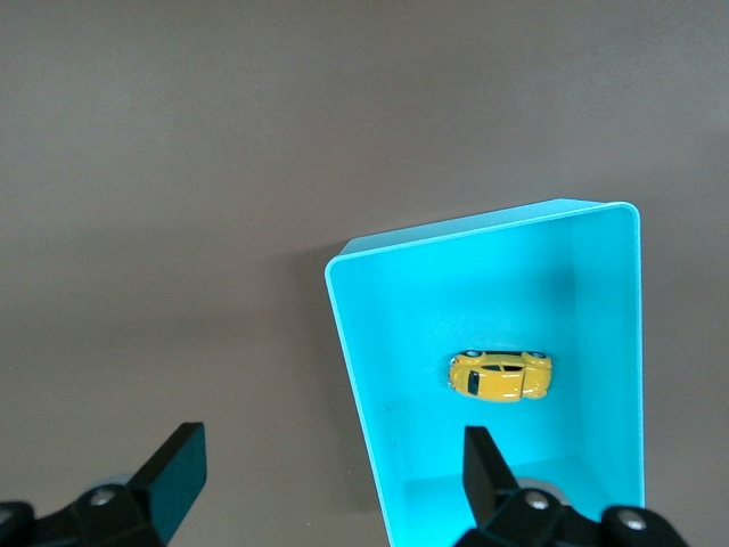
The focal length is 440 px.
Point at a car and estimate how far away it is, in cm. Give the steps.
Location: (500, 374)
Opposite edges: (449, 377), (550, 377)
Span in pixels = 550 - 449 = 101 px
Physical span ~ 10.3 cm
Depth = focal length * physical span / span in pixels = 440 * 10.3 / 101 = 44.9 cm
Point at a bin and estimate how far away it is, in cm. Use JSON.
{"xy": [354, 343], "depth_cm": 39.4}
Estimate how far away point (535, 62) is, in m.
0.39
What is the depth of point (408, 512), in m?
0.48
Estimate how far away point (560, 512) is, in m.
0.10
